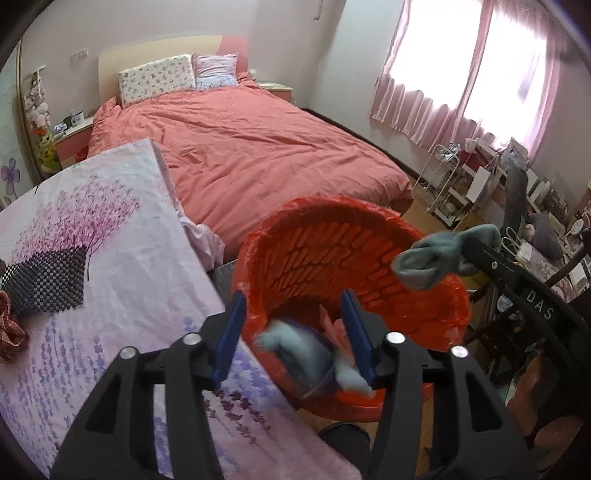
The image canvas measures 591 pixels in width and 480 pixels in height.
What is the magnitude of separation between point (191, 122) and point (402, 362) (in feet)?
4.394

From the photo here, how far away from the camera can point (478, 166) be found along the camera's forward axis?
1.222 m

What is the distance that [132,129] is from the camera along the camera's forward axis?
35.50 inches

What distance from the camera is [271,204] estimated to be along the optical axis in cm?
65.3

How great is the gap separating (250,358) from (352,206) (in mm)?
235

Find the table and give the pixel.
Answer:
(91,259)

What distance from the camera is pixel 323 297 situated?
432mm

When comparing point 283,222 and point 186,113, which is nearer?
point 283,222

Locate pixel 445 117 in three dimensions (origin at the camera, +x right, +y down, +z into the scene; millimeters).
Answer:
(1380, -1133, 1500)

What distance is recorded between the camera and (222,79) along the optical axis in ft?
5.176

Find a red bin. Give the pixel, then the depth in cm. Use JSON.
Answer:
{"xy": [331, 244], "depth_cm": 35.1}

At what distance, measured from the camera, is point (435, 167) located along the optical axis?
182.4 centimetres

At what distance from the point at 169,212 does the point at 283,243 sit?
148 millimetres

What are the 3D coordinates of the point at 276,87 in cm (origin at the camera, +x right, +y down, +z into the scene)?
(-18.4, -160.1, 196.6)

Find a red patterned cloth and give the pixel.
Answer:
(10, 331)

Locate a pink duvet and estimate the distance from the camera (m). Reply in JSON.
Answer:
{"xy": [259, 148], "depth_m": 0.898}

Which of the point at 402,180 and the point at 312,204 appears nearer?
the point at 312,204

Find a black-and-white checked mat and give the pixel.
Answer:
(48, 283)

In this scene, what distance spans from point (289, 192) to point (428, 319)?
0.560 meters

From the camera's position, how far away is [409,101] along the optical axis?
173.2 centimetres

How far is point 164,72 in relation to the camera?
4.064 feet

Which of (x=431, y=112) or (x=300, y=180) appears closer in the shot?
(x=300, y=180)
